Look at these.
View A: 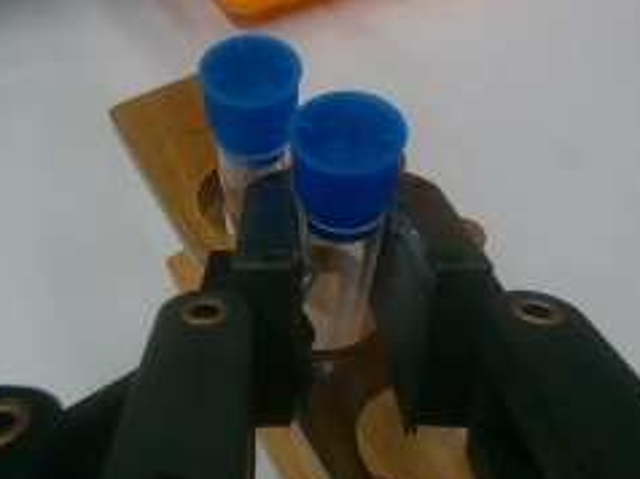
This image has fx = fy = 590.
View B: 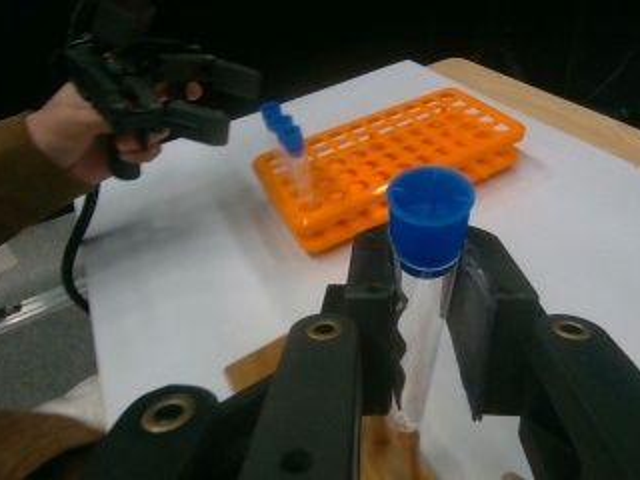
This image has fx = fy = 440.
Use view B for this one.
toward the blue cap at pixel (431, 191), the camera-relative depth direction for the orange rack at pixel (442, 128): closer
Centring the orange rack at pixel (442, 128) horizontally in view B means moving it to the left.
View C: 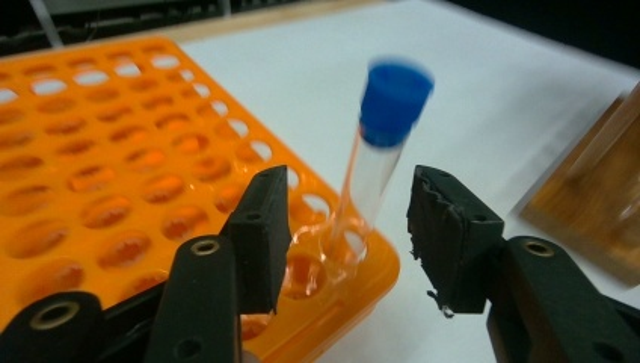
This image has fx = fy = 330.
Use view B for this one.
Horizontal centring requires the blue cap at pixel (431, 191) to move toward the left.
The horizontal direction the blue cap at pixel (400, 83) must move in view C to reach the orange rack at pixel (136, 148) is left.
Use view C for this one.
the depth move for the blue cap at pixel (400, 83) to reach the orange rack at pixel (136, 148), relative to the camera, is farther
